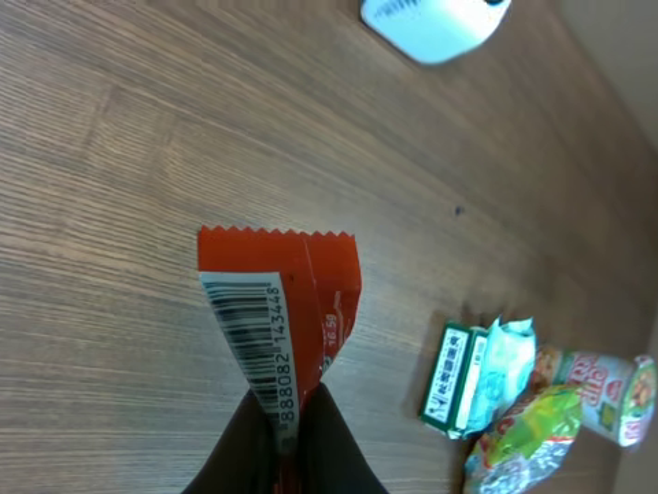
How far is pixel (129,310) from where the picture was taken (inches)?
9.5 inches
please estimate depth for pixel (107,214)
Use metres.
0.227 metres
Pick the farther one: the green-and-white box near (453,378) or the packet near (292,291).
the green-and-white box
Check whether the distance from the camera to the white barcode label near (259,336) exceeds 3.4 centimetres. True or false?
true
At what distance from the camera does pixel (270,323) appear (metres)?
0.085 metres
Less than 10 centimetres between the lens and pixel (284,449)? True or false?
true
